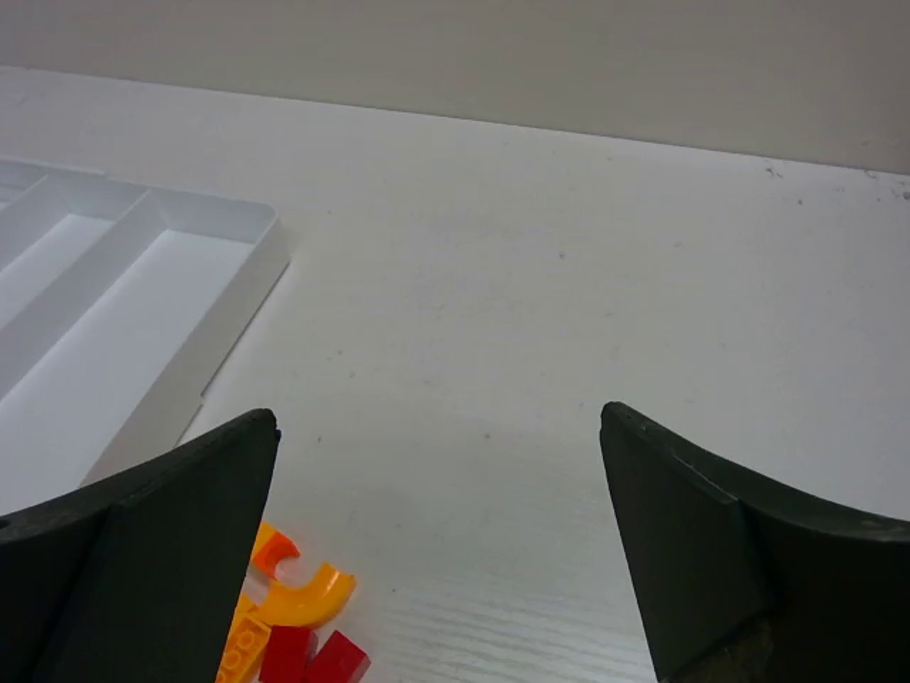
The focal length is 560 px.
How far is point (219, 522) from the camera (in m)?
0.114
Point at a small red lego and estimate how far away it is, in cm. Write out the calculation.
Pixel: (292, 643)
Opposite edges: (265, 650), (309, 660)
Apparent size = sqrt((309 - 265)^2 + (660 - 650)^2) = 45 px
Real size: about 1.8 cm
Distance = focal length * real size / apparent size = 560 * 1.8 / 45 = 22.4 cm
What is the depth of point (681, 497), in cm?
9.6
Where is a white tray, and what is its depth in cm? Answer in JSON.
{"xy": [134, 285], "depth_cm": 35.9}
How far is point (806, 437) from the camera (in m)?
0.286
